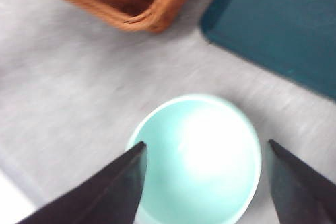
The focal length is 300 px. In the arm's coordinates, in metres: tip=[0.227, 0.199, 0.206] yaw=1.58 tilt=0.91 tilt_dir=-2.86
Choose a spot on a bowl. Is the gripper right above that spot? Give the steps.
Bowl: at (196, 166)
Going straight down, the gripper lands at: (268, 201)
Gap right in the picture ≈ -0.070 m
Gap up in the picture ≈ 0.035 m
Picture right, in the arm's axes = (cos(yaw), sin(yaw)) = (cos(1.58), sin(1.58)) = (-0.009, 1.000)
Picture up, in the arm's axes = (-sin(yaw), cos(yaw)) = (-1.000, -0.009)
Move = gap right × picture right + gap up × picture up = -0.070 × (-0.009, 1.000) + 0.035 × (-1.000, -0.009) = (-0.034, -0.070) m
Target = tip + move = (0.227, 0.199) + (-0.034, -0.070) = (0.193, 0.129) m
Distance to move = √((-0.034)² + (-0.070)²) = 0.078 m
Lined up (within 0.02 m)? 0.078 ≥ 0.02, so no
